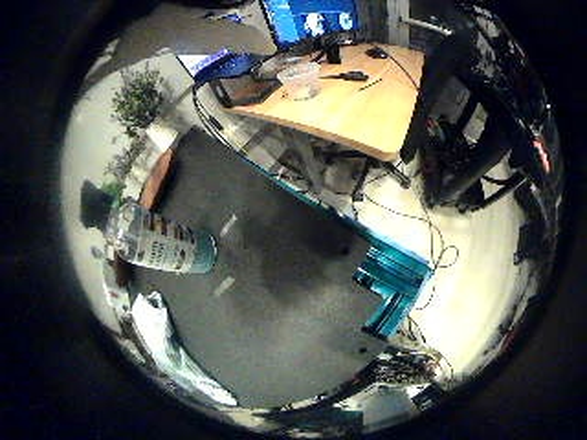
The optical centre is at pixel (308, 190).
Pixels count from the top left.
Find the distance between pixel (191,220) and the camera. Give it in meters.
I'd estimate 0.219 meters.
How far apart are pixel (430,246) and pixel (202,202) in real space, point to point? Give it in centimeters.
roughly 121.8 centimeters
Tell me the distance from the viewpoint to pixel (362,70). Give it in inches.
It's roughly 16.0 inches from the lens.
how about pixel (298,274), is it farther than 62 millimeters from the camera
yep
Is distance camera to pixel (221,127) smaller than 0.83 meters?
yep
